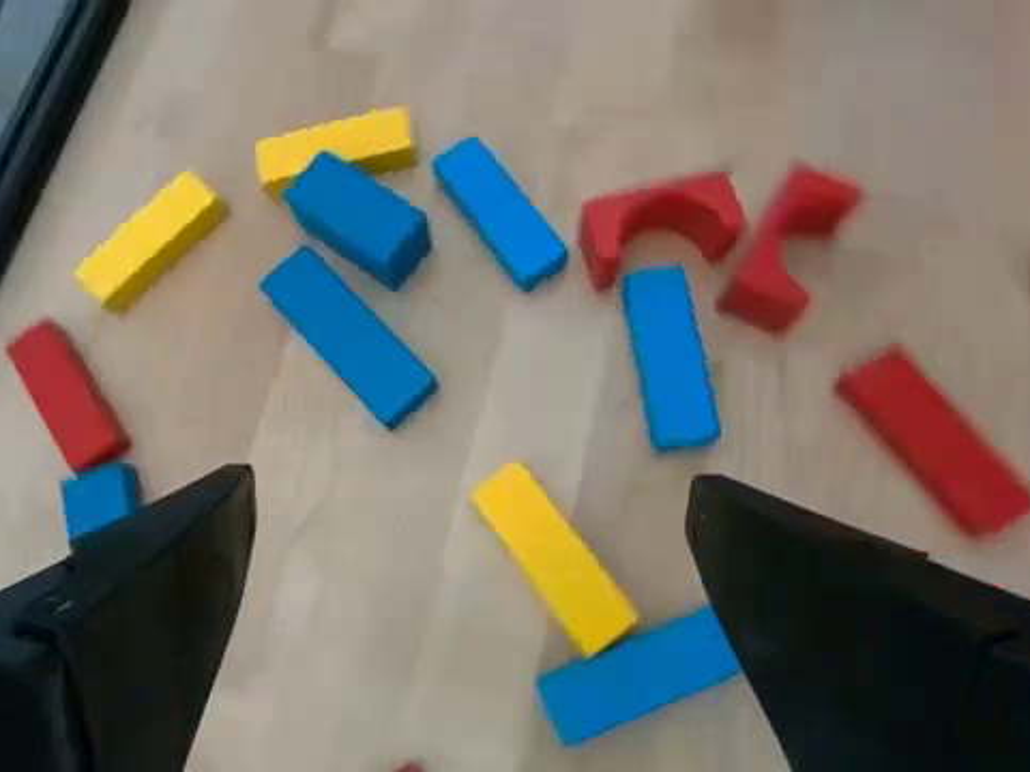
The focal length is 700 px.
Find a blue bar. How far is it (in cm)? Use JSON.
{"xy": [327, 312], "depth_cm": 30.8}
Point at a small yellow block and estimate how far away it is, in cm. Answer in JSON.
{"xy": [370, 138], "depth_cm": 33.1}
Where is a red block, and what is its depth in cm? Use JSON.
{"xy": [928, 432], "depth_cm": 26.2}
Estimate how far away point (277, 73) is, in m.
0.37
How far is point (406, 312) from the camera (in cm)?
32.0
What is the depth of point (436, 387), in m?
0.30
